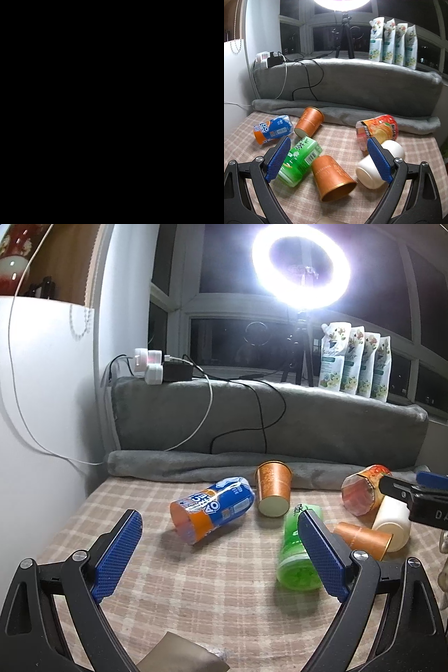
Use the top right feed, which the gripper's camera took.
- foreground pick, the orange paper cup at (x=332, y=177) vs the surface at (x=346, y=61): the orange paper cup at (x=332, y=177)
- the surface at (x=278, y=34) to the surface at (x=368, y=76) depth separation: 21.3 cm
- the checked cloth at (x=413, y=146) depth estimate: 26.1 cm
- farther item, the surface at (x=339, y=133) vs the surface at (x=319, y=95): the surface at (x=319, y=95)
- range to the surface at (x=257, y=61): 33.1 cm
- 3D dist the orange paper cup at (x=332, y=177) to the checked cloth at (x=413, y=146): 27.6 cm
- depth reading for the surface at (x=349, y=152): 27.1 cm
